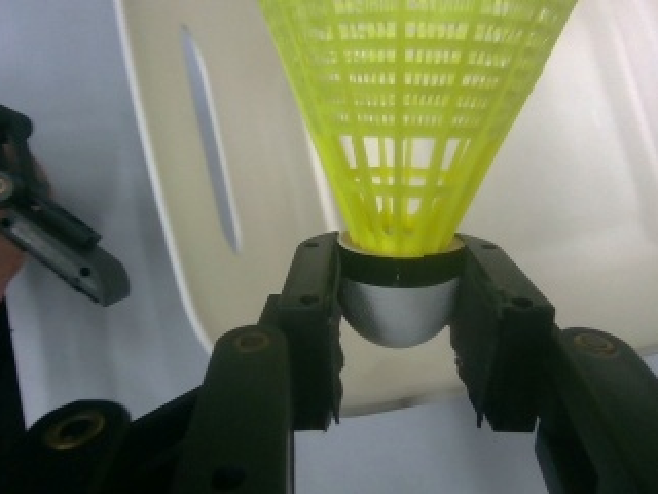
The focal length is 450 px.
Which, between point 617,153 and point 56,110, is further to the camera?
point 56,110

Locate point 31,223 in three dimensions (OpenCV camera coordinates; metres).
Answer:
(-0.090, -0.007, 0.139)

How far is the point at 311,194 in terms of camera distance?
0.253 m

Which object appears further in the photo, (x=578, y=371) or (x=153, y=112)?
(x=153, y=112)

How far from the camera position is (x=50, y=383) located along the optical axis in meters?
0.256

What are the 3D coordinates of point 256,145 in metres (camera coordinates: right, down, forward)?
(-0.036, -0.050, 0.224)

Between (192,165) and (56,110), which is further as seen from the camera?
(56,110)

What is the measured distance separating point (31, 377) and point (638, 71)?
0.386 m

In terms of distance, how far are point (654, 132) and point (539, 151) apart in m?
0.066

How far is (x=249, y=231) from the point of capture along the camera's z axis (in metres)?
0.180

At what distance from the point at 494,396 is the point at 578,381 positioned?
0.057 feet

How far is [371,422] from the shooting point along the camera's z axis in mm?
244

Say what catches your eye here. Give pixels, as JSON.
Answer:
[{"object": "yellow shuttlecock", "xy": [410, 124]}]

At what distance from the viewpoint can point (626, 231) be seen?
0.789 ft

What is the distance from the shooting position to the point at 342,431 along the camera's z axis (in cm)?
24.5

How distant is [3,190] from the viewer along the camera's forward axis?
0.449 feet

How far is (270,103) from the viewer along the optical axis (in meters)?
0.250

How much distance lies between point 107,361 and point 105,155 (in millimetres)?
118
